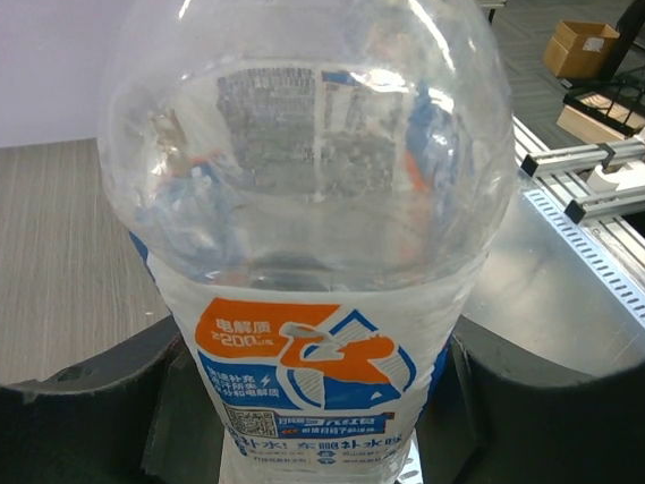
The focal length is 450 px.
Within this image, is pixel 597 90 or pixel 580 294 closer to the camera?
pixel 580 294

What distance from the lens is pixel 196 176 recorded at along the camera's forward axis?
0.067m

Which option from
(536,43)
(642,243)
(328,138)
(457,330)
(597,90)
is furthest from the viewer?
(536,43)

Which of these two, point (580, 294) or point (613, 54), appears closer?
point (580, 294)

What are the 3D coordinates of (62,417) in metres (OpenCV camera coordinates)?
(-0.030, 0.021, 0.052)

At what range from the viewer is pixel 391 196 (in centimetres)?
6.8

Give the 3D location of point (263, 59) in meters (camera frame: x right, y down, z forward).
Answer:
(-0.009, -0.028, 0.068)

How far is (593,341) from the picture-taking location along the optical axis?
1.696 feet

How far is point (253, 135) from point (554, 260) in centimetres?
62.6

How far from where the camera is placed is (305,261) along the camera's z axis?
68 millimetres

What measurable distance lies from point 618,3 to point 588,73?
162.9 cm

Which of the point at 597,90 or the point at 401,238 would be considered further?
the point at 597,90

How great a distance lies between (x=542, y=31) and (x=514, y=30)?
0.221 m

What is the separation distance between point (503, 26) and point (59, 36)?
3259mm

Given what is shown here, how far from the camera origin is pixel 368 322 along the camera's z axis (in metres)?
0.073

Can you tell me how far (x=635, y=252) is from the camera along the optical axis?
623 mm

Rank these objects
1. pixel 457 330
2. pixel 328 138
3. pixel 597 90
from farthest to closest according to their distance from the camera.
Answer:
1. pixel 597 90
2. pixel 457 330
3. pixel 328 138

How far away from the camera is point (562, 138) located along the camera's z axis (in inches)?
85.20

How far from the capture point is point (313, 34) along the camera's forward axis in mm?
69

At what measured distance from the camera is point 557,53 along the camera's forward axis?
264.0 centimetres

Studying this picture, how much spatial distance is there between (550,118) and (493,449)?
260.0 centimetres

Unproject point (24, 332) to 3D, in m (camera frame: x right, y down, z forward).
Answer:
(-0.312, 0.095, 0.468)

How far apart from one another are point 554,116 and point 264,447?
263.7 centimetres
